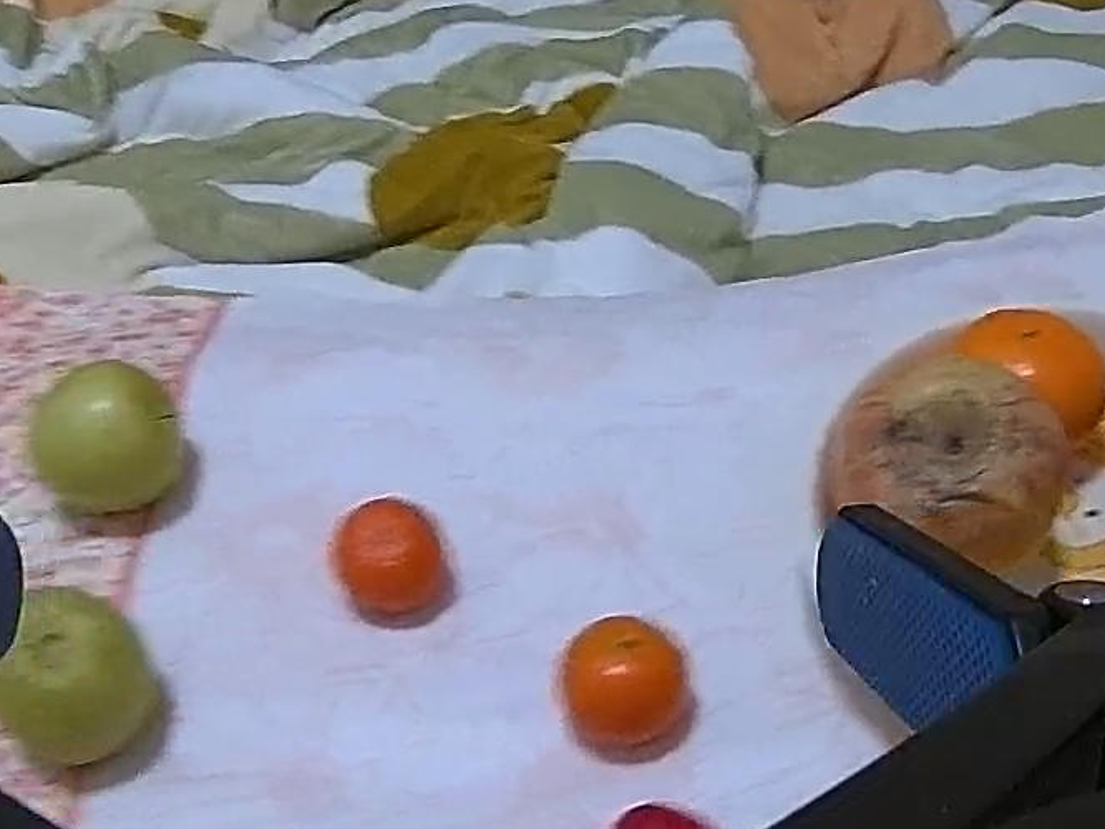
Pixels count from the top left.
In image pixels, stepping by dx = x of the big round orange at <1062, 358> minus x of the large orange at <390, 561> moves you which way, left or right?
right
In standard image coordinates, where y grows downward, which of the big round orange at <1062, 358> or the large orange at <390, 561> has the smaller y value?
the big round orange
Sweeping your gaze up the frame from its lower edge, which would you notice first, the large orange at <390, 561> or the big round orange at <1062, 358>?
the large orange
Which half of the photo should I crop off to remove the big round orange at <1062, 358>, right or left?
right
